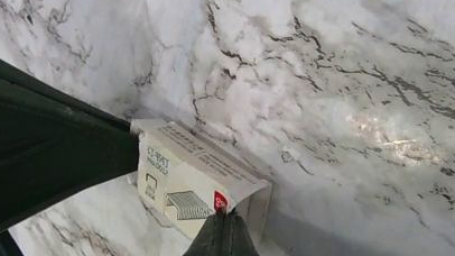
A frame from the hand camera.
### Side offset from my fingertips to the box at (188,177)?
left by 13 millimetres

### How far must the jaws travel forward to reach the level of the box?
16 millimetres

